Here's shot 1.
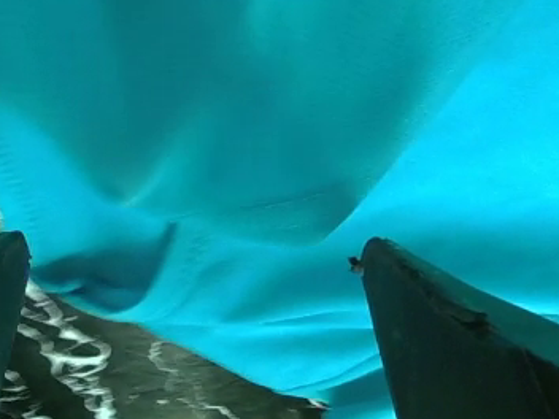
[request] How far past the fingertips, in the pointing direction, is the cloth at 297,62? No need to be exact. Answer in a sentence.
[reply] In the pointing direction, the distance still to close between the jaws and the cloth at 297,62 is 4 cm.
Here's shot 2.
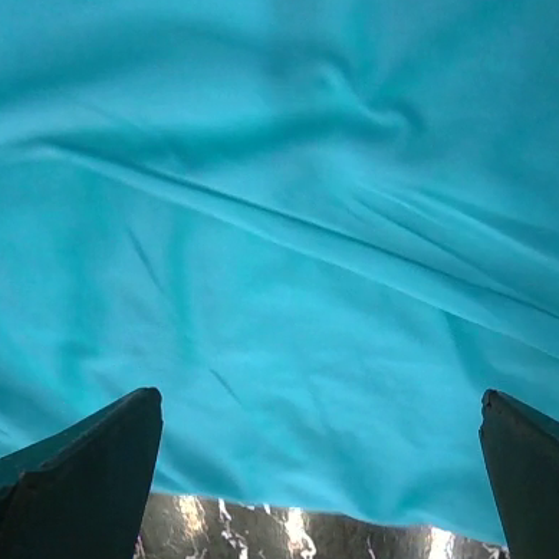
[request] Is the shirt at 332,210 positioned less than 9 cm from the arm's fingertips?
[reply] no
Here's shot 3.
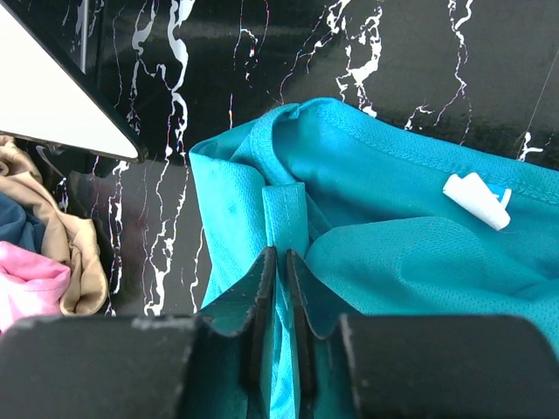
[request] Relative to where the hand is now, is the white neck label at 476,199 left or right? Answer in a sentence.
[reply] To reach the white neck label at 476,199, the hand has to go right.
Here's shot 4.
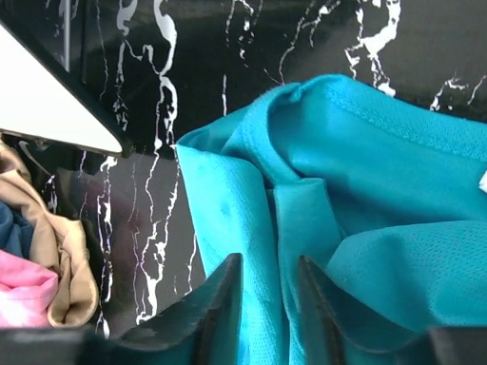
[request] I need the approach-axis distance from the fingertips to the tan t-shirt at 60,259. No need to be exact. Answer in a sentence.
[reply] The tan t-shirt at 60,259 lies ahead of the gripper tips, along the gripper axis, by 9 cm.
